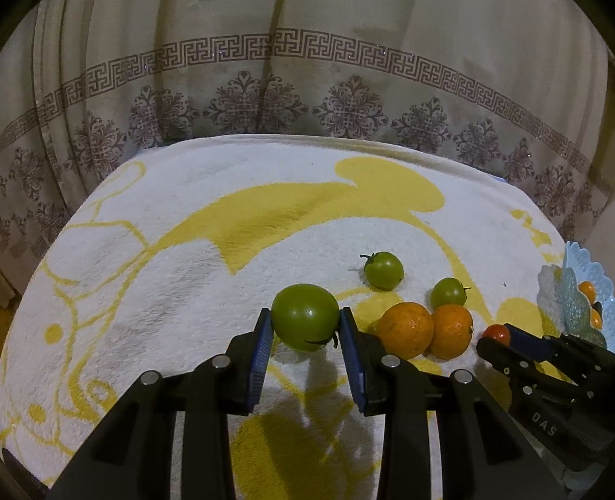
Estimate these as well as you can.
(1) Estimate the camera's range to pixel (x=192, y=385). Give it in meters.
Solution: 0.060 m.
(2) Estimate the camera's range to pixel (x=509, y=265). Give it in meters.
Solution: 0.218 m.
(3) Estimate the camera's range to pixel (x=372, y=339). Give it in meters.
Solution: 0.090 m.
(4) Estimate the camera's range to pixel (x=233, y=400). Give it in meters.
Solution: 0.060 m.
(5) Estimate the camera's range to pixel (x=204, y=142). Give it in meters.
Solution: 0.317 m.
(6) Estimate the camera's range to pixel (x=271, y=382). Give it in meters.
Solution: 0.128 m.
